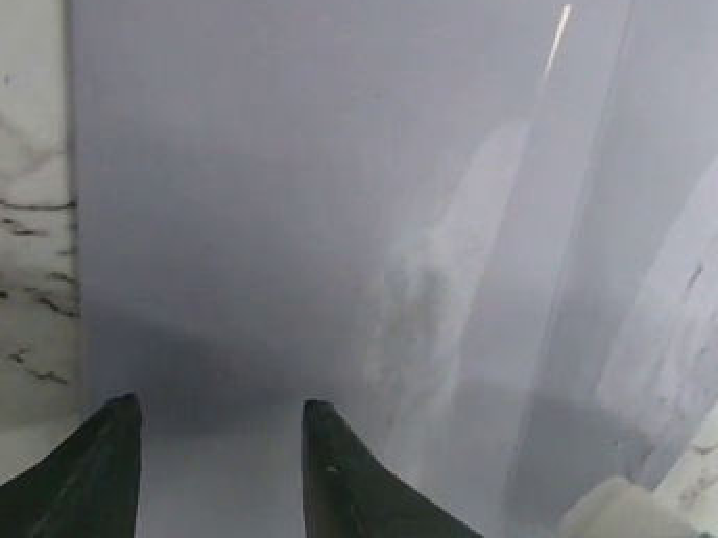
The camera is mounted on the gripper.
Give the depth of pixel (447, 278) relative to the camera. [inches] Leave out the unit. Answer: 7.1
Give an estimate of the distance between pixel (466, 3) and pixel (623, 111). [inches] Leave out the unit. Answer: 2.0
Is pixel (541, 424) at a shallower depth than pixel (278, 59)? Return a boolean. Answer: false
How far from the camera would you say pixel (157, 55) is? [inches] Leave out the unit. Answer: 5.1
